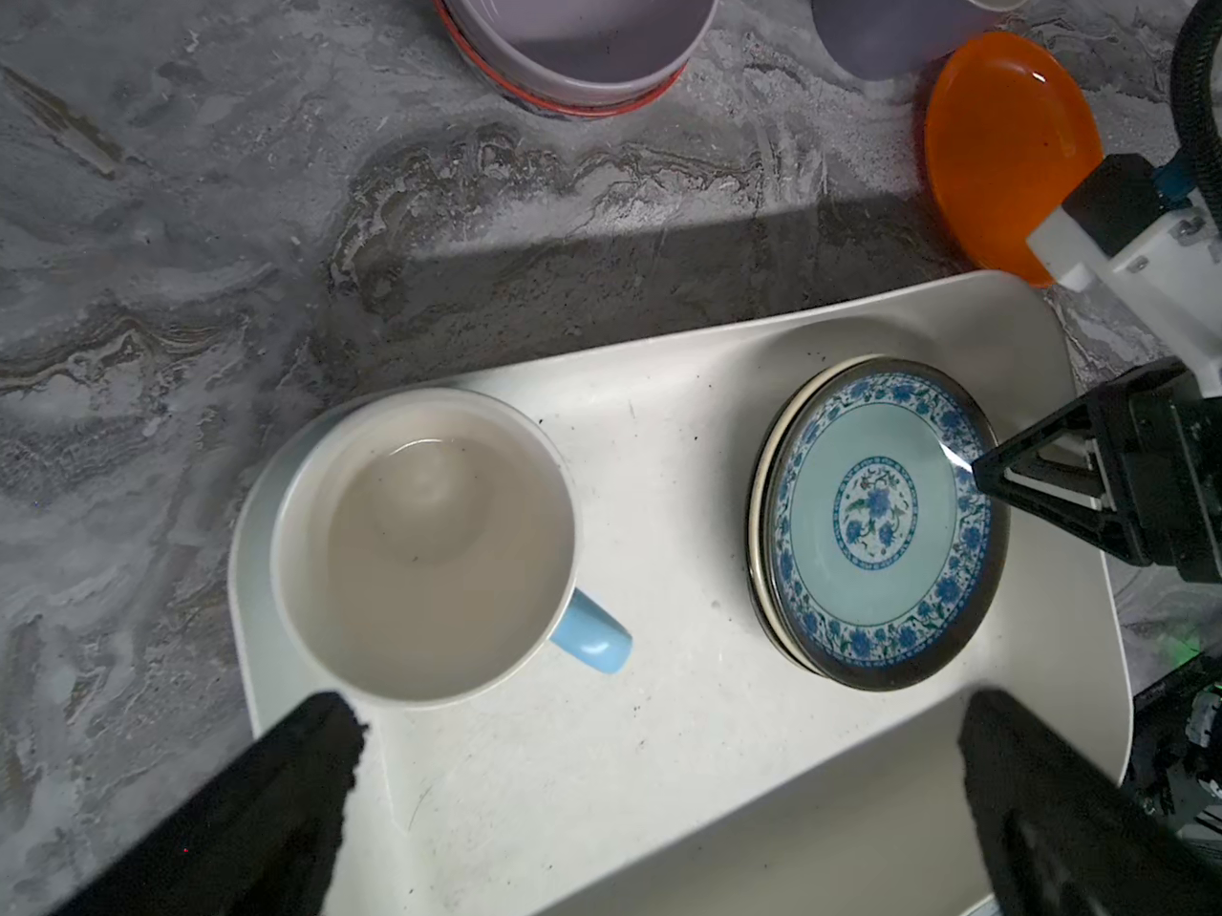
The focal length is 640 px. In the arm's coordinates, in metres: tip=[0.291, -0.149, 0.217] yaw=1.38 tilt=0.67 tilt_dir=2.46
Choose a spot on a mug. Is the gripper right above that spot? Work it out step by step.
Mug: pixel (425, 532)
Spot straight below the gripper: (518, 568)
Offset right in the image ≈ -0.028 m
Offset up in the image ≈ 0.005 m
Image right, in the arm's axes = (cos(yaw), sin(yaw)) = (cos(1.38), sin(1.38)) = (0.190, 0.982)
Image up, in the arm's axes = (-sin(yaw), cos(yaw)) = (-0.982, 0.190)
Move = offset right × image right + offset up × image up = -0.028 × (0.190, 0.982) + 0.005 × (-0.982, 0.190) = (-0.010, -0.027) m
Goal = tip + move = (0.291, -0.149) + (-0.010, -0.027) = (0.281, -0.176) m
Length of the move = √((-0.010)² + (-0.027)²) = 0.029 m
Lined up (within 0.02 m)? 0.029 ≥ 0.02, so no
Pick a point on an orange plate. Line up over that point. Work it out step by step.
Orange plate: pixel (1012, 130)
Spot straight below the gripper: (518, 568)
Offset right in the image ≈ 0.326 m
Offset up in the image ≈ 0.229 m
Image right, in the arm's axes = (cos(yaw), sin(yaw)) = (cos(1.38), sin(1.38)) = (0.190, 0.982)
Image up, in the arm's axes = (-sin(yaw), cos(yaw)) = (-0.982, 0.190)
Move = offset right × image right + offset up × image up = 0.326 × (0.190, 0.982) + 0.229 × (-0.982, 0.190) = (-0.163, 0.364) m
Goal = tip + move = (0.291, -0.149) + (-0.163, 0.364) = (0.128, 0.215) m
Length of the move = √((-0.163)² + 0.364²) = 0.399 m
Lined up already (within 0.02 m)? 0.399 ≥ 0.02, so no
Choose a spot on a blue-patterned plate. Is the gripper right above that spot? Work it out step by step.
Blue-patterned plate: pixel (884, 540)
Spot straight below the gripper: (518, 568)
Offset right in the image ≈ 0.192 m
Offset up in the image ≈ -0.008 m, ignoring height (the point only appears above the landing spot because of the viewpoint)
Image right, in the arm's axes = (cos(yaw), sin(yaw)) = (cos(1.38), sin(1.38)) = (0.190, 0.982)
Image up, in the arm's axes = (-sin(yaw), cos(yaw)) = (-0.982, 0.190)
Move = offset right × image right + offset up × image up = 0.192 × (0.190, 0.982) + (-0.008) × (-0.982, 0.190) = (0.044, 0.187) m
Goal = tip + move = (0.291, -0.149) + (0.044, 0.187) = (0.335, 0.038) m
Length of the move = √(0.044² + 0.187²) = 0.192 m
Lined up (within 0.02 m)? 0.192 ≥ 0.02, so no
